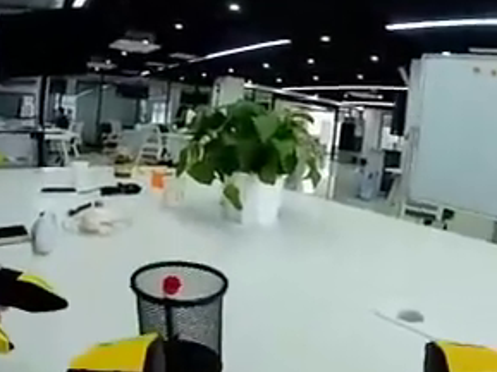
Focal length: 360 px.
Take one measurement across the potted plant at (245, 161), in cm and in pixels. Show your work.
Actual size ≈ 35.1 cm
Edges: (185, 148), (319, 177)
Size in the image = √((319 − 185)² + (177 − 148)²) = 137 px
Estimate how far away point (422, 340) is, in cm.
41.3
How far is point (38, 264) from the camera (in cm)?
49.0
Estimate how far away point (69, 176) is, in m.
1.308
